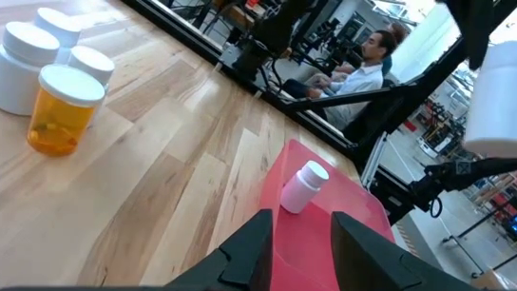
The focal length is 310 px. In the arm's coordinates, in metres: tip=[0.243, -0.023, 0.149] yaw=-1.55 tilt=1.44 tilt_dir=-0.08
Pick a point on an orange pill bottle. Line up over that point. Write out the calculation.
Orange pill bottle: at (71, 91)
Where the gripper would land: below the image
Offset right in the image ≈ -0.148 m
Offset up in the image ≈ 0.156 m
Image right, in the arm's axes = (cos(yaw), sin(yaw)) = (cos(-1.55), sin(-1.55)) = (0.021, -1.000)
Image up, in the arm's axes = (-sin(yaw), cos(yaw)) = (1.000, 0.021)
Move = offset right · image right + offset up · image up = -0.148 · (0.021, -1.000) + 0.156 · (1.000, 0.021) = (0.153, 0.151) m
Target = tip + move = (0.243, -0.023) + (0.153, 0.151) = (0.396, 0.128) m
Length of the move = √(0.153² + 0.151²) = 0.215 m
Lined up before the move (within 0.02 m)? 0.215 ≥ 0.02, so no
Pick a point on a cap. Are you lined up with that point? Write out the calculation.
Cap: at (29, 42)
Where the gripper would land: below the image
Offset right in the image ≈ -0.197 m
Offset up in the image ≈ 0.180 m
Image right, in the arm's axes = (cos(yaw), sin(yaw)) = (cos(-1.55), sin(-1.55)) = (0.021, -1.000)
Image up, in the arm's axes = (-sin(yaw), cos(yaw)) = (1.000, 0.021)
Move = offset right · image right + offset up · image up = -0.197 · (0.021, -1.000) + 0.180 · (1.000, 0.021) = (0.176, 0.201) m
Target = tip + move = (0.243, -0.023) + (0.176, 0.201) = (0.419, 0.178) m
Length of the move = √(0.176² + 0.201²) = 0.267 m
Lined up (within 0.02 m)? 0.267 ≥ 0.02, so no
